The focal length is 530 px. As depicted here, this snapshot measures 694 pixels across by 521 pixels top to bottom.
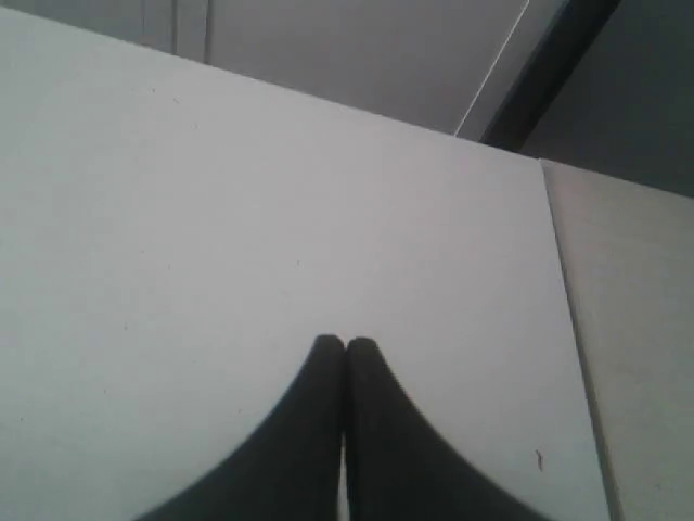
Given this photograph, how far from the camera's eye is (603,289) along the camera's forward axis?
52.5 cm

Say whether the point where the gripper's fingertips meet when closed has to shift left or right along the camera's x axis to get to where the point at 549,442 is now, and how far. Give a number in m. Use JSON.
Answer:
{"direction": "right", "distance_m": 0.156}

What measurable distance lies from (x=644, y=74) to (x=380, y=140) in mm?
498

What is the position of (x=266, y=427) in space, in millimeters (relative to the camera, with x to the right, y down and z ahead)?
(-12, 28, 81)

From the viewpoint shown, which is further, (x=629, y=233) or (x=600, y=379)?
(x=629, y=233)

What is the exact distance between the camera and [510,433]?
1.339ft

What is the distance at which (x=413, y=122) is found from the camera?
1115 millimetres

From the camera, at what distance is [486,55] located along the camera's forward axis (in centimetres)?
97.2

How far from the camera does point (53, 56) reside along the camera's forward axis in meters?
0.550

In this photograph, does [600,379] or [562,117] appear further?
[562,117]

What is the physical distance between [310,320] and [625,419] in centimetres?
26.9

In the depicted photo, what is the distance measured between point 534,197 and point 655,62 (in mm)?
400

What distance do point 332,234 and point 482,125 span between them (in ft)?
2.316

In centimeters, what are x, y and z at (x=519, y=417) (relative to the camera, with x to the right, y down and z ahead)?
(13.6, 13.9, 41.8)

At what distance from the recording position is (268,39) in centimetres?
103.0

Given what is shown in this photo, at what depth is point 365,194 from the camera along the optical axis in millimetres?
529

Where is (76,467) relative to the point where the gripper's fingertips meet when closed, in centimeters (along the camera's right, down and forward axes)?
(-16.5, 10.9, 21.2)

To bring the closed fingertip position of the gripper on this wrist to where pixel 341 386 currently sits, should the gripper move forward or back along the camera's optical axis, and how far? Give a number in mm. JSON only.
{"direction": "back", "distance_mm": 25}

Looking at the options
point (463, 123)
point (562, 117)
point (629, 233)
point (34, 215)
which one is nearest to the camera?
point (34, 215)

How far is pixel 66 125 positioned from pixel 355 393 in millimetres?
499

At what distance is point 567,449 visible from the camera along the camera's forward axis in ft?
1.346

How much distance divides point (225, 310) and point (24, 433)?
149 mm

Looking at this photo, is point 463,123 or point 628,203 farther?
point 463,123

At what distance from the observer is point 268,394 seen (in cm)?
38.6

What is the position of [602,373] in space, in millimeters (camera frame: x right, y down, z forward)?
(221, 117, 463)

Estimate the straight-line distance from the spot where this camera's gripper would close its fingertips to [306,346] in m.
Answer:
0.301

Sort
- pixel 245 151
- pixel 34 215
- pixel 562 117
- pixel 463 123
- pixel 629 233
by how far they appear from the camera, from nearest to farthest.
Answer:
pixel 34 215 < pixel 245 151 < pixel 629 233 < pixel 562 117 < pixel 463 123
